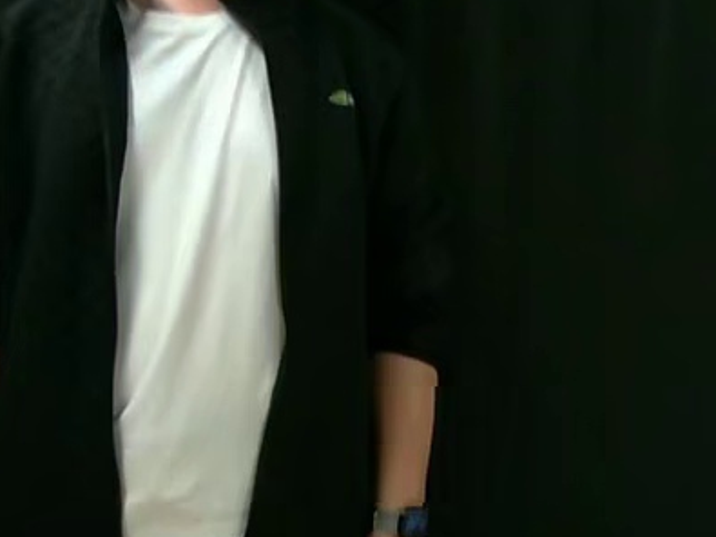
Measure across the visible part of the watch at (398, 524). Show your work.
True size ≈ 5.6 cm
Edges: (374, 524), (426, 524)
Size in the image = 426 − 374 = 52 px
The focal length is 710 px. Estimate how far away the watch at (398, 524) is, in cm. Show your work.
Distance from the camera = focal length × true size ÷ size in the image = 710 × 5.6 ÷ 52 = 76.5 cm
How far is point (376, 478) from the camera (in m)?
0.742
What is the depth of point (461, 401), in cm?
88.9
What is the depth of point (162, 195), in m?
0.639
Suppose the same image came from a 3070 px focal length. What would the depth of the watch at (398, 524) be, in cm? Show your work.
Distance from the camera = focal length × true size ÷ size in the image = 3070 × 5.6 ÷ 52 = 330.6 cm
